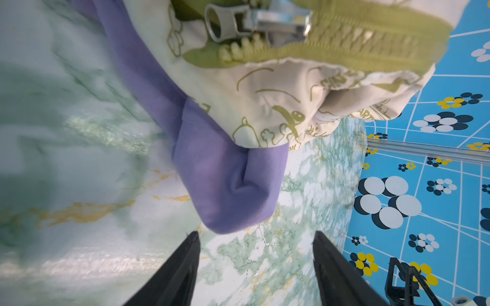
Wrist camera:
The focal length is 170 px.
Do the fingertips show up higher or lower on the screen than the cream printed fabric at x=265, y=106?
In the image, the fingertips appear lower than the cream printed fabric at x=265, y=106.
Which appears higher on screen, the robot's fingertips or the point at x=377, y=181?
The point at x=377, y=181 is higher in the photo.
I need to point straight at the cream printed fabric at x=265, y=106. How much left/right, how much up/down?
Shift it 0.6 cm right and 6.6 cm up.
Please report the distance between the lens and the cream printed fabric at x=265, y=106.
Roughly 8.0 cm.
